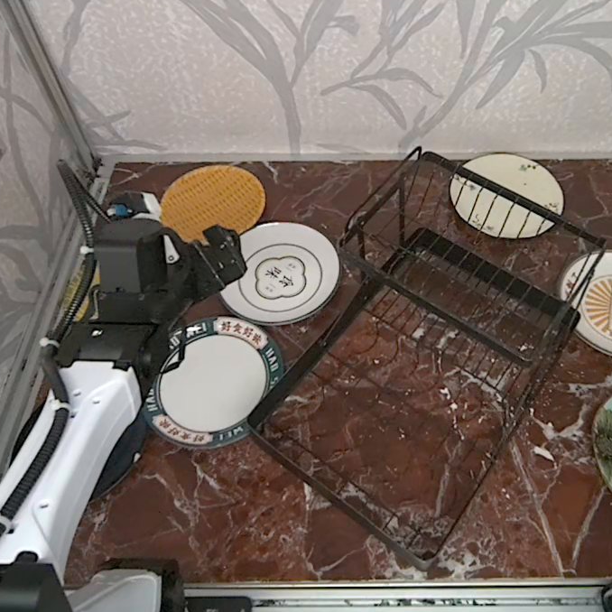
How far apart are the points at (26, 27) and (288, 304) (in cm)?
59.1
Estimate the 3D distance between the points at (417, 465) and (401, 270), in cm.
30.2
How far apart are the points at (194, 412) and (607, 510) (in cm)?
56.6
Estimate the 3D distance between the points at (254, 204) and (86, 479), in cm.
70.0
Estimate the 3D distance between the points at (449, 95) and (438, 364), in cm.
48.6
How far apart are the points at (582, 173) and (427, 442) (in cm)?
60.2
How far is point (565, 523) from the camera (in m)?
0.840
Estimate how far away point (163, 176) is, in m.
1.226
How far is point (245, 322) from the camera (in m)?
1.001
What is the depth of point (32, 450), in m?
0.490
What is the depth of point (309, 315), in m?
1.017
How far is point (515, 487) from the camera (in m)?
0.869
